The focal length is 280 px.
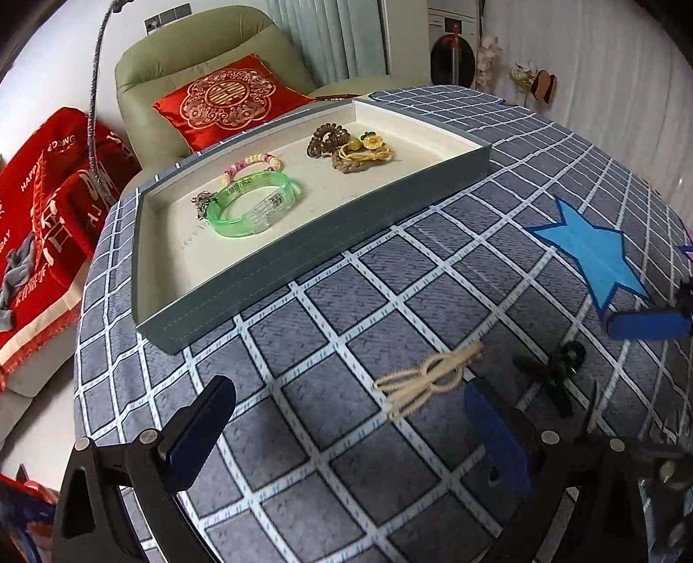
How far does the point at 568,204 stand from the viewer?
0.19 meters

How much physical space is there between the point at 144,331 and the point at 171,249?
11.0 centimetres

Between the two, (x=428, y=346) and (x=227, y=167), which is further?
(x=227, y=167)

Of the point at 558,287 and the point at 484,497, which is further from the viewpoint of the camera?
the point at 558,287

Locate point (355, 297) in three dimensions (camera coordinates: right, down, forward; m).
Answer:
(0.005, 0.009, 0.152)

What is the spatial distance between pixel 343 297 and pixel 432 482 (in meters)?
0.11

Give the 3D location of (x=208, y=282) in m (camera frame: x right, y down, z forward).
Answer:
(-0.070, 0.000, 0.127)

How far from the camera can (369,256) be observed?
171 millimetres

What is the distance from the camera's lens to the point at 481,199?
19.8 cm

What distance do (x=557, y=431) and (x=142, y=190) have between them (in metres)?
0.53

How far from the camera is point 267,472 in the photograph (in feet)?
0.32

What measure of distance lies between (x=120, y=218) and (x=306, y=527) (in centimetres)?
41.7

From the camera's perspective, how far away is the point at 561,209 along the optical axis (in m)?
0.19

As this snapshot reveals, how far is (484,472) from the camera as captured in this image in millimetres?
86

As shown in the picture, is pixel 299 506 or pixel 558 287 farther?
pixel 558 287

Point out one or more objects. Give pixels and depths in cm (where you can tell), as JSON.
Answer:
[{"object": "red sofa", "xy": [38, 195]}, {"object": "red cushion", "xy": [230, 99], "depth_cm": 65.7}, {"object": "black clip", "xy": [553, 369], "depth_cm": 9.6}, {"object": "teal tray", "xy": [301, 257], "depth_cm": 15.6}, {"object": "beige cord hair tie", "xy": [428, 380]}, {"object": "pink bead bracelet", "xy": [252, 166]}]

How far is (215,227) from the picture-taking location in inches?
7.66

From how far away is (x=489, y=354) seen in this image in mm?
121
